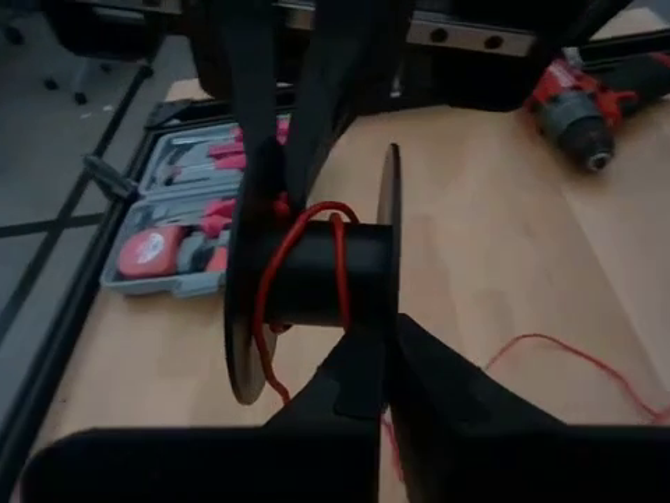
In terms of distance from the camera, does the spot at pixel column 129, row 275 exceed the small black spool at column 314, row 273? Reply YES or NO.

YES

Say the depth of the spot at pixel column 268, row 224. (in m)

0.119 metres

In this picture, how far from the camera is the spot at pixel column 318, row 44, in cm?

13.1 centimetres

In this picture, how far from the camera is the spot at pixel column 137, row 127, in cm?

231.4 centimetres

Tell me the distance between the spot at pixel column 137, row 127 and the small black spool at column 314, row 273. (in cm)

249.9 centimetres

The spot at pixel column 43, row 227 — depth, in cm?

190.0 centimetres

